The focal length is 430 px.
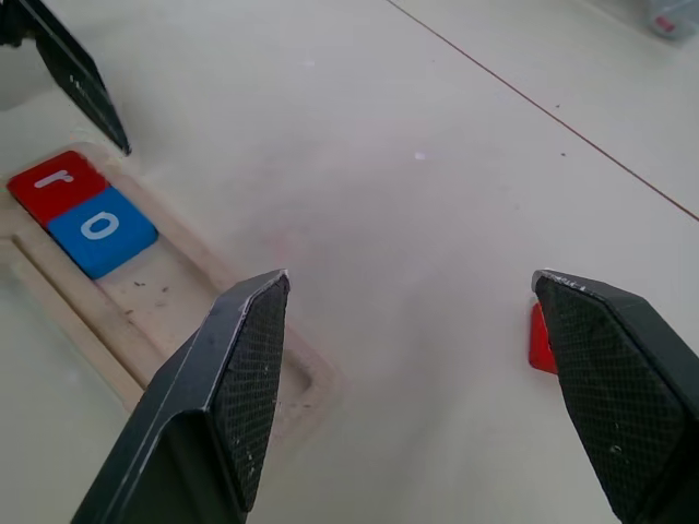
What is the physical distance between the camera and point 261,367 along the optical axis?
78 mm

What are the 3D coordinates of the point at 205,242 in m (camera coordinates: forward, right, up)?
(0.180, -0.058, 0.007)

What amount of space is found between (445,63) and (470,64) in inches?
0.66

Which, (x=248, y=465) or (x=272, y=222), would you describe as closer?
(x=248, y=465)

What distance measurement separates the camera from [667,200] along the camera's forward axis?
22.9cm

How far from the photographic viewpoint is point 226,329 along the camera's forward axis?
70 millimetres

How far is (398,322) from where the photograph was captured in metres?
0.170

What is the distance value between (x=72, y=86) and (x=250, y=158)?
0.093m

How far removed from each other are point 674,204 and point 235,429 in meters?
0.259

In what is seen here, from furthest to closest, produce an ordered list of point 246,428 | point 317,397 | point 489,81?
point 489,81 > point 317,397 > point 246,428

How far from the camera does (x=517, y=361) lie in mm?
166

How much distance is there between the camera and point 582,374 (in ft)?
0.262

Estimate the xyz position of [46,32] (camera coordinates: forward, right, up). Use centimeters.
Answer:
(19.6, -13.7, 10.5)

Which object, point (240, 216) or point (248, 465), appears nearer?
point (248, 465)

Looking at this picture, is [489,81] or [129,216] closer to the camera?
[129,216]

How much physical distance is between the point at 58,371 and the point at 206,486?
0.115 m

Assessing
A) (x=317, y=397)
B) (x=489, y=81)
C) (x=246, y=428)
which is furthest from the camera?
(x=489, y=81)

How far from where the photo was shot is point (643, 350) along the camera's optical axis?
0.212 ft

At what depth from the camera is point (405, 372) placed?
0.159 metres

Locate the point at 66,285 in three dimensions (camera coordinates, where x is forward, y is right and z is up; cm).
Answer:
(16.2, -10.6, -0.9)

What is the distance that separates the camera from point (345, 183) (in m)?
0.205

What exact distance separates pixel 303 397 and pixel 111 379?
65 mm
